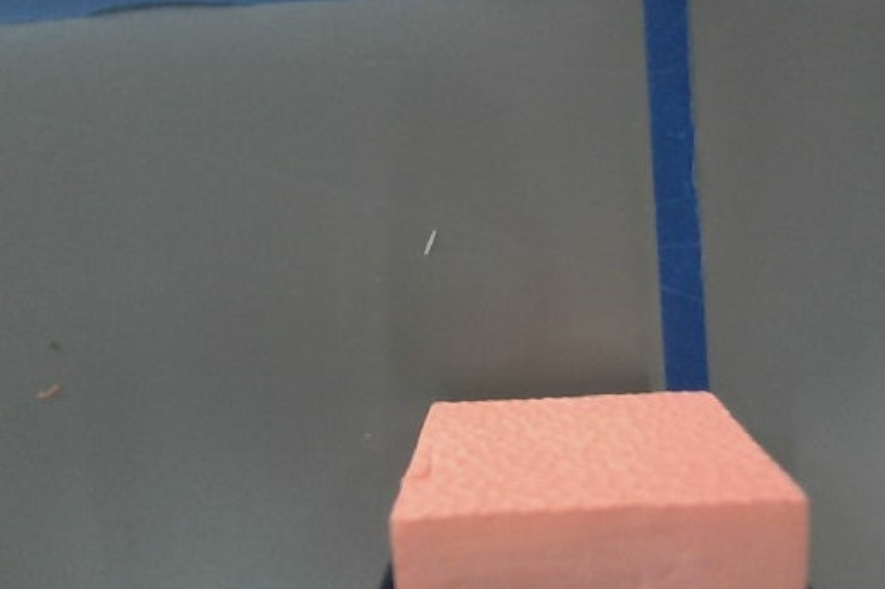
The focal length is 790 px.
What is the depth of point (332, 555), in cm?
17.7
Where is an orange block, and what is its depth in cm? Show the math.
Pixel: (590, 543)
Opposite edges: (392, 542), (807, 542)
Size in the image = 807 − 392 = 415 px
Physical size ≈ 6.2 cm
Depth = focal length × physical size / size in the image = 790 × 6.2 / 415 = 11.8 cm
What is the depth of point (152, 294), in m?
0.17
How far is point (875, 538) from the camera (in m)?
0.18
